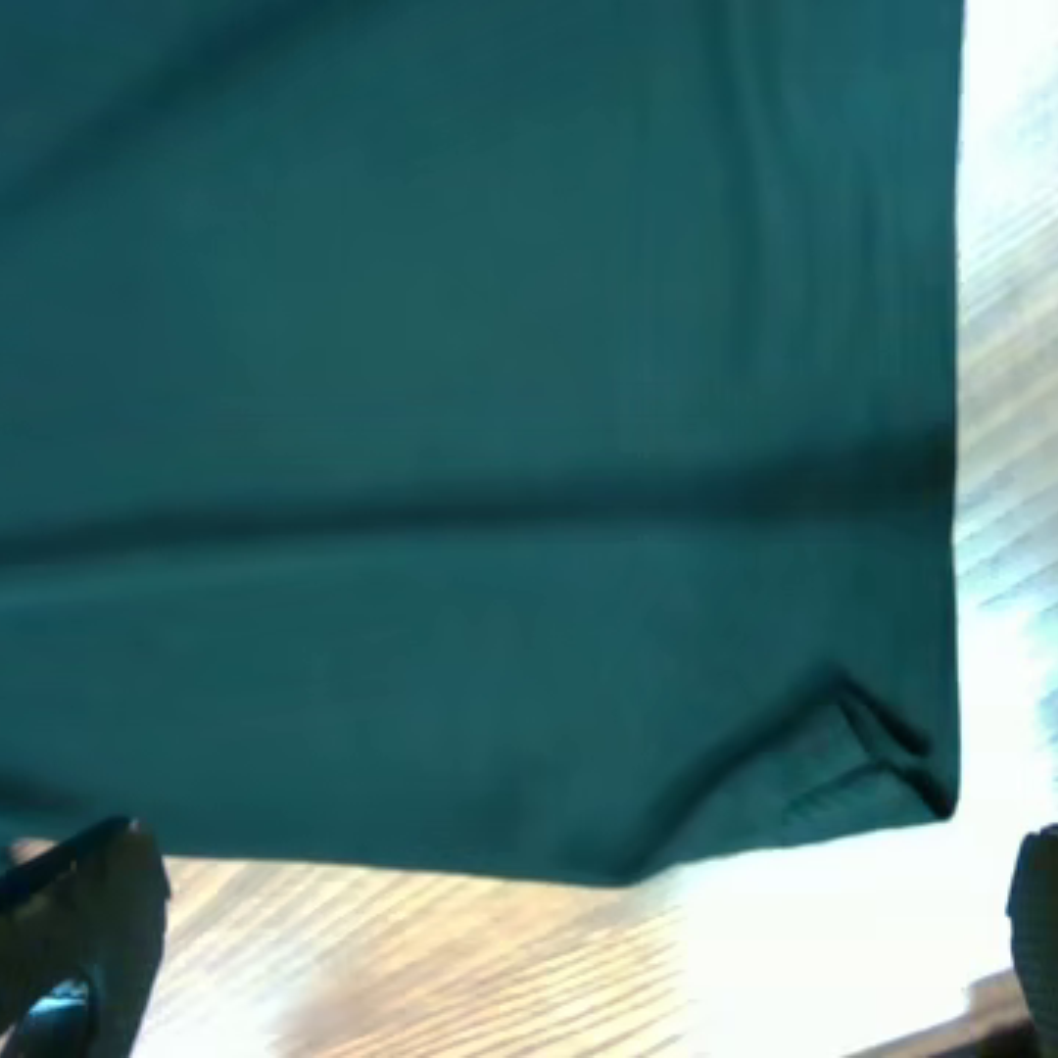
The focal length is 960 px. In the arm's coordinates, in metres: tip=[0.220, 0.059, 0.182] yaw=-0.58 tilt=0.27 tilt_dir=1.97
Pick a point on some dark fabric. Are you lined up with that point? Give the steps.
Dark fabric: at (304, 365)
Going straight down, the gripper lands at: (741, 461)
Offset right in the picture ≈ -0.142 m
Offset up in the picture ≈ 0.024 m
Picture right, in the arm's axes = (cos(yaw), sin(yaw)) = (cos(-0.58), sin(-0.58)) = (0.836, -0.548)
Picture up, in the arm's axes = (-sin(yaw), cos(yaw)) = (0.548, 0.836)
Move = offset right × picture right + offset up × picture up = -0.142 × (0.836, -0.548) + 0.024 × (0.548, 0.836) = (-0.106, 0.098) m
New position = tip + move = (0.220, 0.059) + (-0.106, 0.098) = (0.114, 0.157) m
Distance to move = √((-0.106)² + 0.098²) = 0.144 m
Lined up (within 0.02 m)? 0.144 ≥ 0.02, so no
